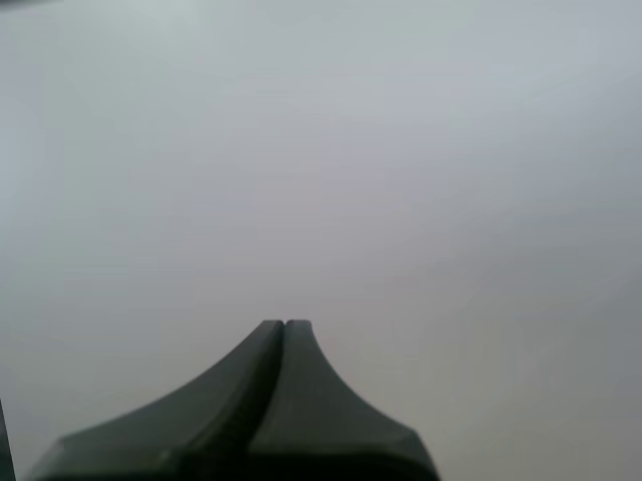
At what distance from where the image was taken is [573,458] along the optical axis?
1.509ft

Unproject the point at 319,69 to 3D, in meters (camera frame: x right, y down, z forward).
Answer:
(-0.010, -0.204, 0.466)

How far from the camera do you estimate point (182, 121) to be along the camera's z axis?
480mm

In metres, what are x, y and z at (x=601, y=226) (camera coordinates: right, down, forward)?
(0.316, -0.014, 0.447)

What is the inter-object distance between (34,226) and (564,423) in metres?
0.702

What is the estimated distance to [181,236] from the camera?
48.6 centimetres

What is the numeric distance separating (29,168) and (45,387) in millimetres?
285

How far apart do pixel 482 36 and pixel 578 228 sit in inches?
9.88

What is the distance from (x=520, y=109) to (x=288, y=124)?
0.891 ft

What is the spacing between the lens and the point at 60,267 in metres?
0.498

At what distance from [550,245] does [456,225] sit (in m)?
0.110

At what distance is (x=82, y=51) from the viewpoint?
1.598 ft

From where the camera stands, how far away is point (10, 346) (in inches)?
19.92

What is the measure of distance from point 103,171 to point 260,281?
0.241m

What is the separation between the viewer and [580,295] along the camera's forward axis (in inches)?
17.81

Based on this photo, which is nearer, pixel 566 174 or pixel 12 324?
pixel 566 174

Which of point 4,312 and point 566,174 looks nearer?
point 566,174

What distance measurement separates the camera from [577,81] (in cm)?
44.3

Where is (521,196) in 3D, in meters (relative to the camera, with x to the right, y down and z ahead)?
(0.225, -0.050, 0.453)

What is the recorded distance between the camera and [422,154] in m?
0.460
